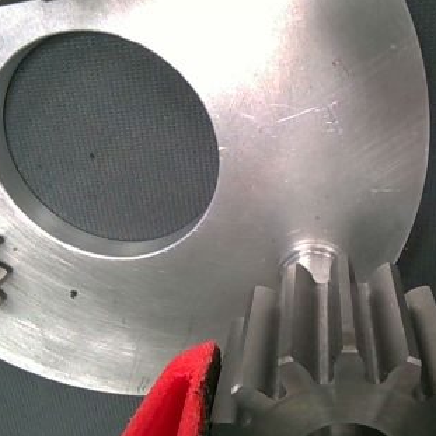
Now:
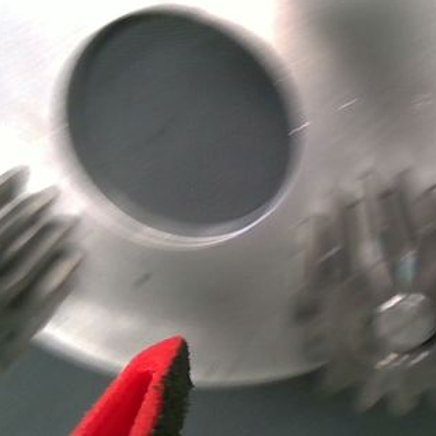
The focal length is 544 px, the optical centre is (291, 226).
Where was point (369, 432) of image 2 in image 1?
out of view
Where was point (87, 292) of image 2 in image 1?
[16, 306]
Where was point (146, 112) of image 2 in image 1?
[71, 131]
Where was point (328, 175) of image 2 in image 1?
[252, 196]
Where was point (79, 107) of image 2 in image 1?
[2, 126]
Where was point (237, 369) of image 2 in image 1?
hidden
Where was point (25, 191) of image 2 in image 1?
out of view
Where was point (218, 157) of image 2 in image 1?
[145, 176]
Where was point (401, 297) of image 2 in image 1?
moved
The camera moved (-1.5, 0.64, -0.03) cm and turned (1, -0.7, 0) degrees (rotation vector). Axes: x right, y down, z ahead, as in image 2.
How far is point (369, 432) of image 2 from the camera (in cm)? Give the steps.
In image 1: out of view, so can't triangulate
Estimated depth ≈ 15.6 cm
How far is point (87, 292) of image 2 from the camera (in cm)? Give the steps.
In image 1: (16, 306)
Lens distortion: small
Without the rotation = (16, 306) rotated by (-1, 0.7, 0) degrees = (24, 315)
Parallax in x = 24 - 87 = -63 px
Pixels from centre = 24 - 291 = -267 px
Depth = (focal length · move right - pixels from centre · move ahead) / parallax = (544 · (-1.5) - (-267) · (-0.03)) / (-63) = (-816 - 8.01) / (-63) = -824.01 / (-63) = 13.1 cm
